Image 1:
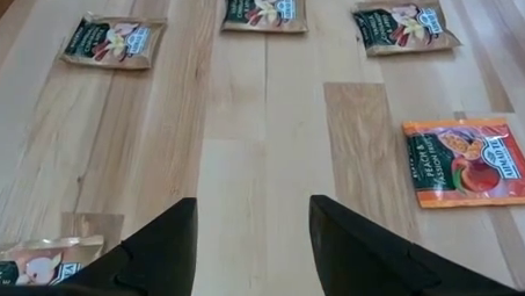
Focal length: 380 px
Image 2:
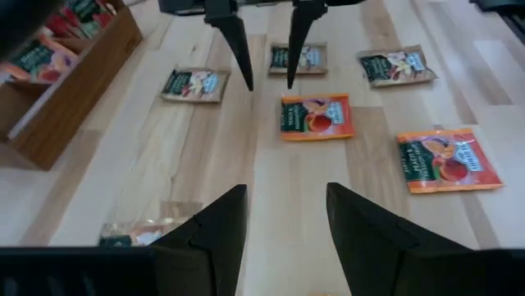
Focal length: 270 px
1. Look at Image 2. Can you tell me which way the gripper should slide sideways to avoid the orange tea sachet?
left
